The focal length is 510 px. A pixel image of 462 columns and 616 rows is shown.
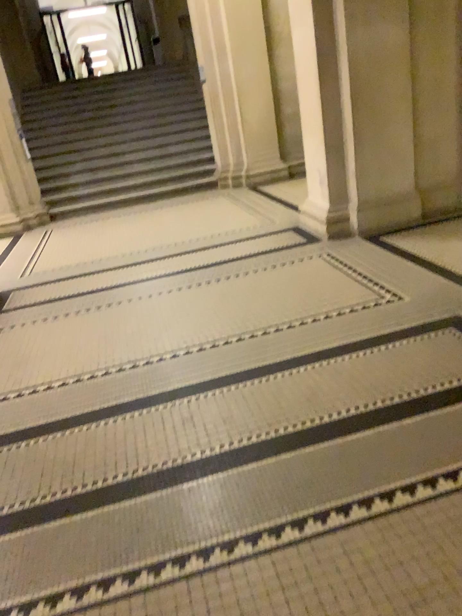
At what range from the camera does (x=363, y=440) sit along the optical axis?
2.05 meters

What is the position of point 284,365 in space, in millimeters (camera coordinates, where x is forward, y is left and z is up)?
(2721, -287, -343)

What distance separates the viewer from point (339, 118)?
429 cm

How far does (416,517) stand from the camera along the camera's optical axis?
1.65m

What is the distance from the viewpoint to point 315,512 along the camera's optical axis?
5.71ft

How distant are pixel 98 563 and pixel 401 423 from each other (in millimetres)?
1270

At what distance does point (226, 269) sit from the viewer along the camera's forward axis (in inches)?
175

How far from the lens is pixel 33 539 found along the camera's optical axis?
182cm

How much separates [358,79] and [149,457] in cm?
340

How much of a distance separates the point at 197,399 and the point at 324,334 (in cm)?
90

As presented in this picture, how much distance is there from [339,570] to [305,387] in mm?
1040

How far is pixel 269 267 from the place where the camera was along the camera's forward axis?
4328 millimetres

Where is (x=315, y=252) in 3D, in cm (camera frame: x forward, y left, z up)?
(450, -75, 43)

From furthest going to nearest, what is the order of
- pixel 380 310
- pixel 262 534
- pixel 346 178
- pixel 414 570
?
pixel 346 178, pixel 380 310, pixel 262 534, pixel 414 570

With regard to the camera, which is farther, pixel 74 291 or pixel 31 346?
pixel 74 291

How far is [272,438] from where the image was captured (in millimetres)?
2160

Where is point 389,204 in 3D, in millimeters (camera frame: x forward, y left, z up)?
(4535, -1417, 857)

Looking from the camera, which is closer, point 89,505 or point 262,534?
point 262,534

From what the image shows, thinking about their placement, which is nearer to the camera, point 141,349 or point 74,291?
point 141,349

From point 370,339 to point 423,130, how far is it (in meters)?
2.52

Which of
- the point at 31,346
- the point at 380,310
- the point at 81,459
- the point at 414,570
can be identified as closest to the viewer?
the point at 414,570

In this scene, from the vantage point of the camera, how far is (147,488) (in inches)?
78.3

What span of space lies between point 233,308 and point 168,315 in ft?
1.55
